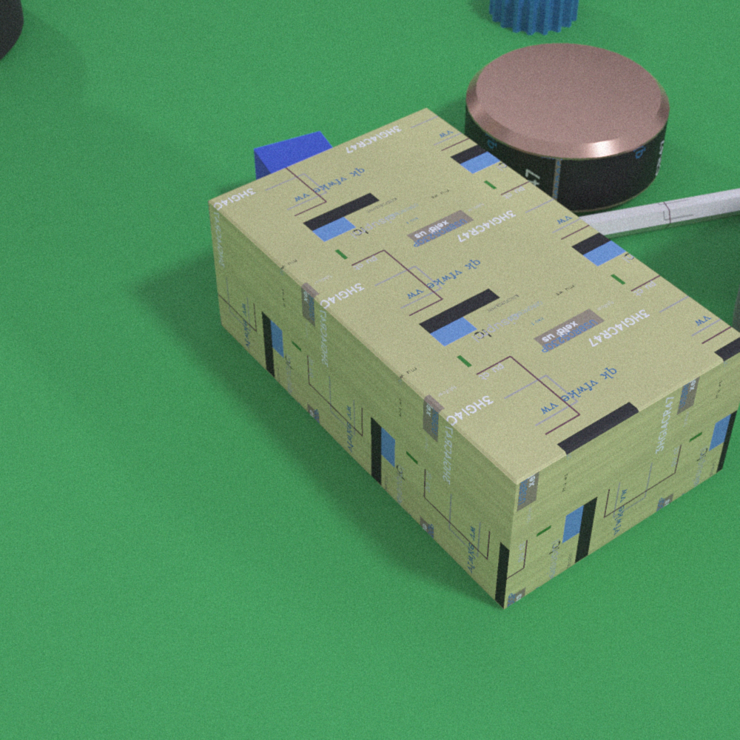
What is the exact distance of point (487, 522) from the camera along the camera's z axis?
41.1 centimetres

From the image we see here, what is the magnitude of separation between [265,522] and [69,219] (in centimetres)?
18.6

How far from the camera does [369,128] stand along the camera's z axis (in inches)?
24.37

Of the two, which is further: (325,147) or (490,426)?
(325,147)

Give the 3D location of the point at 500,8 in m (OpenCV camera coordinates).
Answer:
(0.065, -0.179, 0.681)

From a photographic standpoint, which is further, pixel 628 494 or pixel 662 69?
pixel 662 69

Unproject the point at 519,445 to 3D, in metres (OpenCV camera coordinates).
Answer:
(0.043, 0.022, 0.397)

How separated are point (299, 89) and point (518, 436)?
0.972 feet

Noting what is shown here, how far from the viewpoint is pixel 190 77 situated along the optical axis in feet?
2.134

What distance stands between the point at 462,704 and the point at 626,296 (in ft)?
0.458

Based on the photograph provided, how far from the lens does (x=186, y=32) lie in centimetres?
68.0

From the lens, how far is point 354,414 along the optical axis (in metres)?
0.458

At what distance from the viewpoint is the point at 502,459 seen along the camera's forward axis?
39.3 cm

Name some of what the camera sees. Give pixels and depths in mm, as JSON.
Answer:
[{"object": "box", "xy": [476, 347], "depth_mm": 426}]

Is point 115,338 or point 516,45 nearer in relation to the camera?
point 115,338

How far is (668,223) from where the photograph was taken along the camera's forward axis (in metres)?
0.560

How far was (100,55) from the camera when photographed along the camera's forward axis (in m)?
0.665

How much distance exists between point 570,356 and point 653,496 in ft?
0.195
